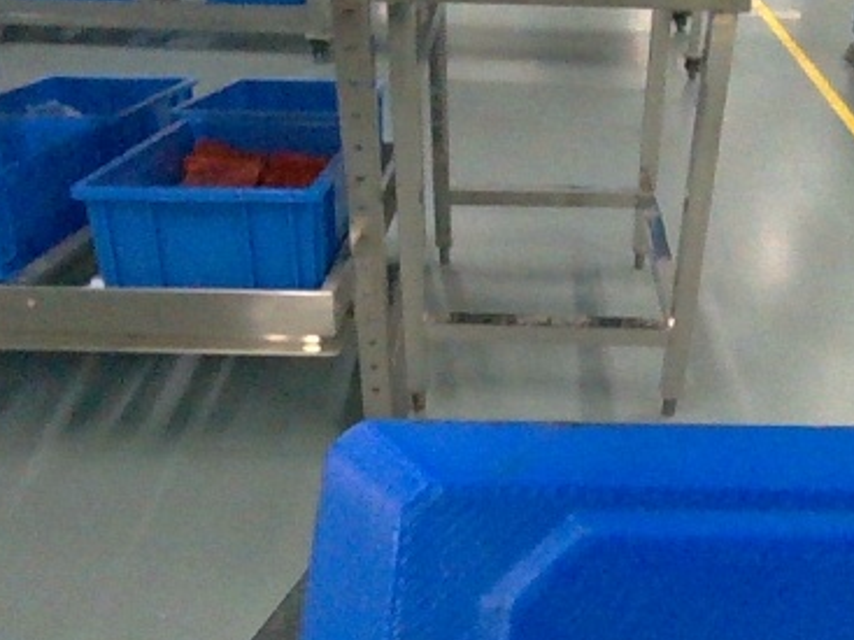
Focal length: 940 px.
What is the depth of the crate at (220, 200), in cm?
132.0
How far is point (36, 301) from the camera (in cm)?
136.0
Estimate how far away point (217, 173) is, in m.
1.659
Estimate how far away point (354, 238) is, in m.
1.465
